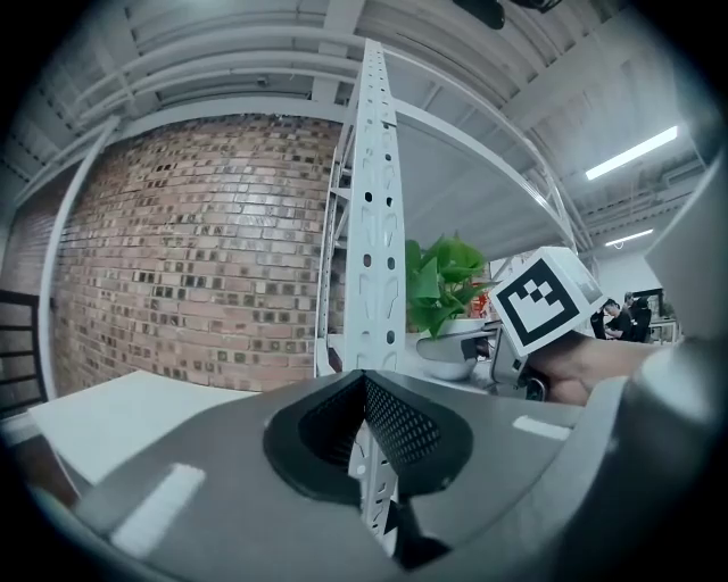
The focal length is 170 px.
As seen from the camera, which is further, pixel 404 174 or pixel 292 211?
pixel 292 211

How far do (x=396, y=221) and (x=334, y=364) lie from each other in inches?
13.56

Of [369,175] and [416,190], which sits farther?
[416,190]

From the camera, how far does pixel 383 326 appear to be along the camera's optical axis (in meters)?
0.130

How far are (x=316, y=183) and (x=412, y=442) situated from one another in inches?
38.82

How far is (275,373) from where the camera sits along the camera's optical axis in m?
0.632

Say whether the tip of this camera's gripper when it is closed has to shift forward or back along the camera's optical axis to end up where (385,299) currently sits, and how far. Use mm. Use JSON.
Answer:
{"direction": "forward", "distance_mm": 23}

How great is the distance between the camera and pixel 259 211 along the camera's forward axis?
2.253ft

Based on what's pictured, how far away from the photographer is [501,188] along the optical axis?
316 mm

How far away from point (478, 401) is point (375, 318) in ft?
0.280

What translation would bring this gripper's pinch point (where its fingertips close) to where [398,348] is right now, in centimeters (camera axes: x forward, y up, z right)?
(2.4, 0.5, 2.0)

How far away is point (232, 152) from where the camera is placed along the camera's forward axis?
65.7 centimetres

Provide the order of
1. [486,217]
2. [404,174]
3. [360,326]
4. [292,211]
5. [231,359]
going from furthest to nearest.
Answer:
[292,211]
[231,359]
[486,217]
[404,174]
[360,326]

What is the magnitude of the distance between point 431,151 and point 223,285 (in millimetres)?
838

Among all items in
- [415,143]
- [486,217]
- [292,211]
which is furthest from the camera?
[292,211]

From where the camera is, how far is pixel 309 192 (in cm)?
76.9

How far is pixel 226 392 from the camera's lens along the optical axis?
530 mm

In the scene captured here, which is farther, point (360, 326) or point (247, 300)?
point (247, 300)

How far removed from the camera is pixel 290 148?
2.498 ft

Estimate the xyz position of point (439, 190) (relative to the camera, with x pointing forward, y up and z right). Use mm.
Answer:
(385, 255, 193)

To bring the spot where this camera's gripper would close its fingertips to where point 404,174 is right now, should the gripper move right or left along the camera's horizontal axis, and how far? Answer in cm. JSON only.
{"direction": "right", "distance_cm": 8.3}

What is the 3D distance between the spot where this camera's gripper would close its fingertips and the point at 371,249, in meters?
0.089

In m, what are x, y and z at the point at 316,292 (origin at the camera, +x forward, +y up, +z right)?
(0.728, -0.014, -0.206)

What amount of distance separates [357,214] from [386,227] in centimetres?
2.7

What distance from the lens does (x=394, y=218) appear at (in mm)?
145

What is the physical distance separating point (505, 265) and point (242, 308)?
4.450ft

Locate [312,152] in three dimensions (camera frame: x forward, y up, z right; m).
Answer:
(0.797, 0.774, -0.294)
